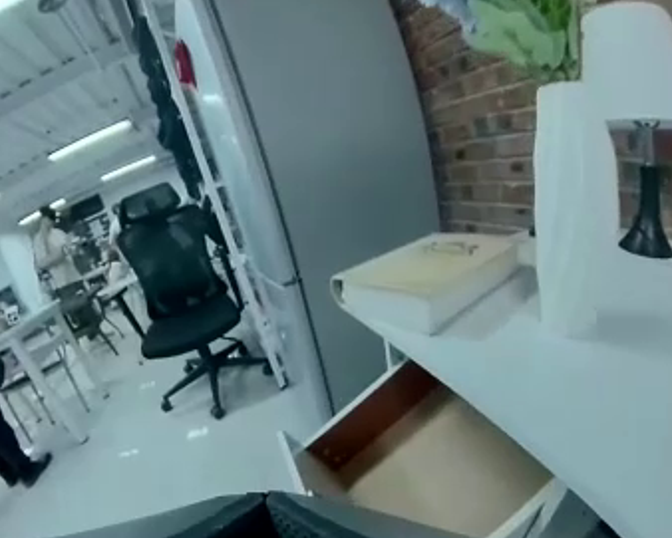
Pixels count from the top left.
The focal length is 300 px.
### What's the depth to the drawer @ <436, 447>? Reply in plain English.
The drawer @ <436, 447> is at a depth of 42.4 cm.

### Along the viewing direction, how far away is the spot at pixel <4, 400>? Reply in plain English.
In this image, the depth of the spot at pixel <4, 400> is roughly 104.7 cm.

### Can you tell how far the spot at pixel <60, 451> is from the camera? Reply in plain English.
Measured from the camera, the spot at pixel <60, 451> is 108.5 cm away.

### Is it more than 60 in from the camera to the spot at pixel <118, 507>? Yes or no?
no

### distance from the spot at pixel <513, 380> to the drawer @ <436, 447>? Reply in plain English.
As the crow flies, the spot at pixel <513, 380> to the drawer @ <436, 447> is 27.7 cm.

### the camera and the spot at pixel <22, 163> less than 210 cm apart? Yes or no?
no

